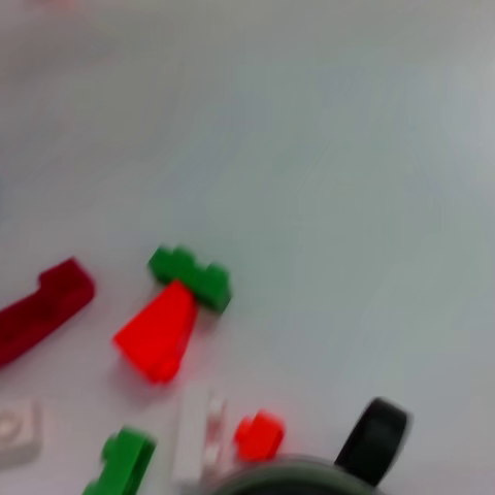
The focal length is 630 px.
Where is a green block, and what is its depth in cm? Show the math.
Pixel: (206, 283)
Opposite edges: (154, 254), (230, 295)
Apparent size = sqrt((230 - 154)**2 + (295 - 254)**2) = 86 px
True size ~ 3.4 cm
Depth = focal length * true size / apparent size = 630 * 3.4 / 86 = 24.9 cm
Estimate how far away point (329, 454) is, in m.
0.217
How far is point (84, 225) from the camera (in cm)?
26.5
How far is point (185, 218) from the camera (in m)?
0.263
